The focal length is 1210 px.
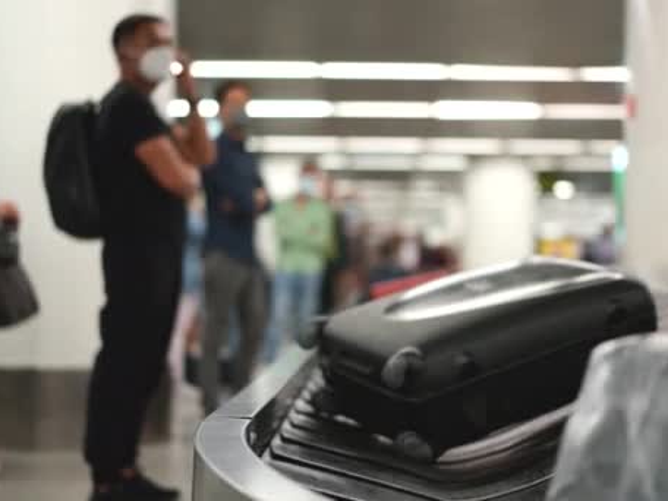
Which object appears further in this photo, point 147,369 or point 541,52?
point 541,52

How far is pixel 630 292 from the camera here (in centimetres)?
238

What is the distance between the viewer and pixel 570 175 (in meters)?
33.6

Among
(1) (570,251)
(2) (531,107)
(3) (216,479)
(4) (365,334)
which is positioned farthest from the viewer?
(1) (570,251)

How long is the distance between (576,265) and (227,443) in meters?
0.96

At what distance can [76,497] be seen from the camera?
150 inches

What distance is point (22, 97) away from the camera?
5008mm

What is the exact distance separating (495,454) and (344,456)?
0.92ft

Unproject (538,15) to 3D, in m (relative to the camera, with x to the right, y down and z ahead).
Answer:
(2.07, -2.38, 12.22)

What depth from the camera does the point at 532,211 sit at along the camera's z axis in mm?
28501

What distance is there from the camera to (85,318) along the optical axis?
514 centimetres

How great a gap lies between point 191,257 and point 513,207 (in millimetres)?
18068

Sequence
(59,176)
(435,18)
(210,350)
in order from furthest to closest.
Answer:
(435,18), (210,350), (59,176)

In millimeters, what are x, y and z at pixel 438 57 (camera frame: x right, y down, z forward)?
(1260, -2318, 14556)

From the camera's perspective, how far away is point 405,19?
1234 cm

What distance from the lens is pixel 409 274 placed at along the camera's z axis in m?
12.2

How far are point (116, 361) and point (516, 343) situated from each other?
181 centimetres

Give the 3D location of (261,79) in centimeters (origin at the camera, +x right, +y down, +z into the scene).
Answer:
(-98, -231, 1646)

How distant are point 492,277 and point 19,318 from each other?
7.24ft

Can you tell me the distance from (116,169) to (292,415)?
4.53ft

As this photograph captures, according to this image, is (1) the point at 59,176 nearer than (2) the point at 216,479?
No

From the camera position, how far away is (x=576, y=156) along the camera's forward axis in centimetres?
2793

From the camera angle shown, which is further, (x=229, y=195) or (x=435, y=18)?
(x=435, y=18)
